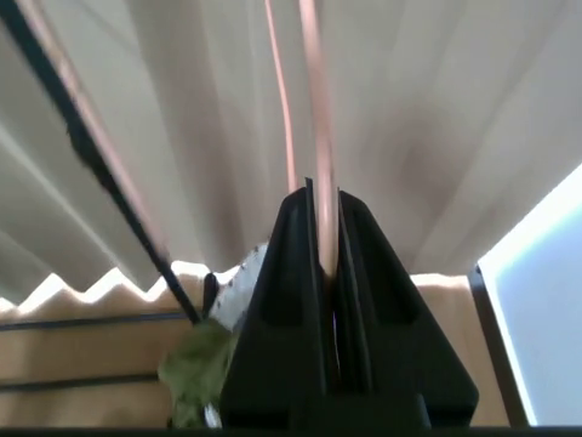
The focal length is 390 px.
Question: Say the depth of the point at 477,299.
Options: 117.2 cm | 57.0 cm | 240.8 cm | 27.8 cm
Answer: 117.2 cm

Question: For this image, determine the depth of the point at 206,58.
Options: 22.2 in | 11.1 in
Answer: 22.2 in

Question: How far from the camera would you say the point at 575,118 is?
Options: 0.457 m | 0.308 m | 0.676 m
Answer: 0.676 m

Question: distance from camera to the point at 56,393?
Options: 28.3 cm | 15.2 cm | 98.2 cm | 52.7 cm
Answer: 98.2 cm

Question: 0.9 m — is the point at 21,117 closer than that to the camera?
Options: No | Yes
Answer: Yes

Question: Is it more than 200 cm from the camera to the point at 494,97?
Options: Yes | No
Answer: No

